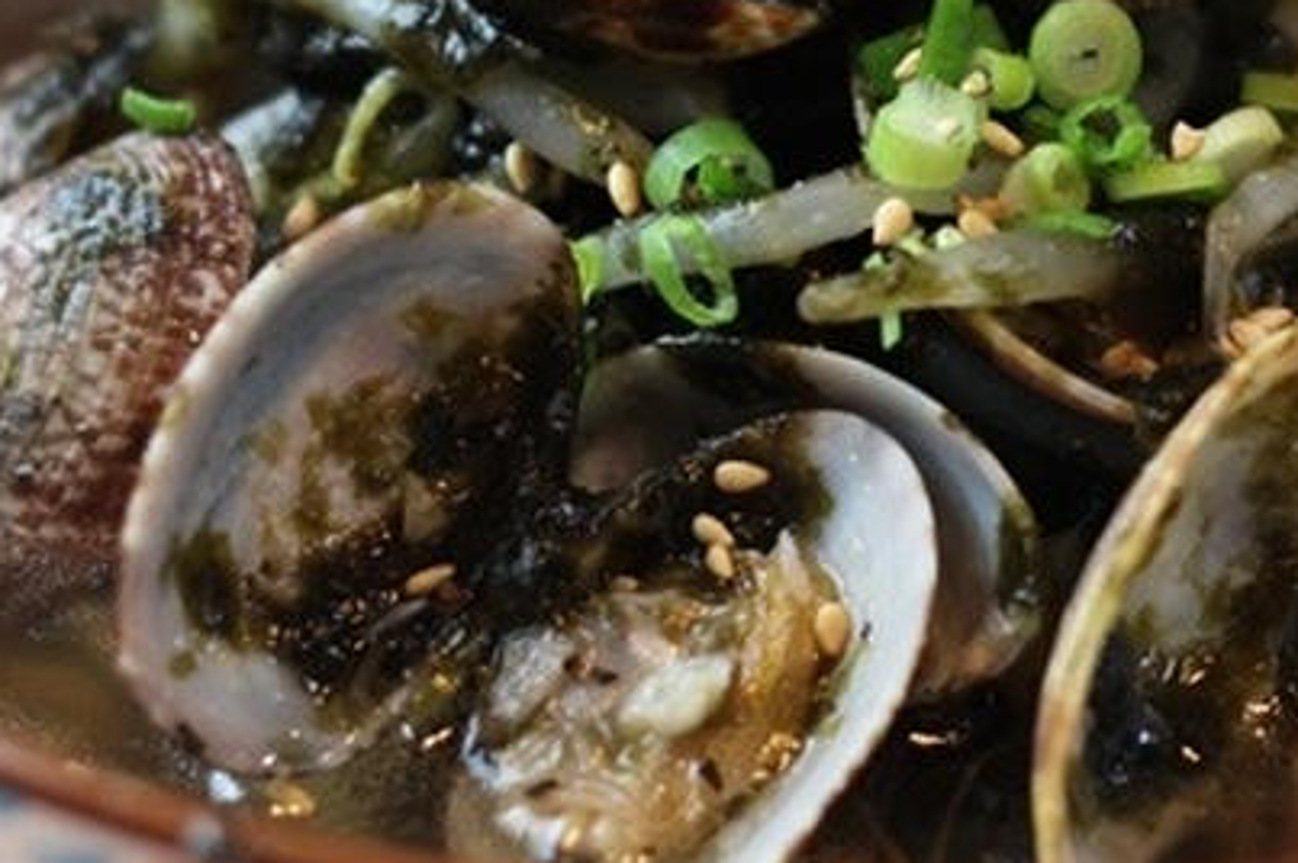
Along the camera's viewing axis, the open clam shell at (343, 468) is 0.273 m out.
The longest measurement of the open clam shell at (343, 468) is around 0.040 m.
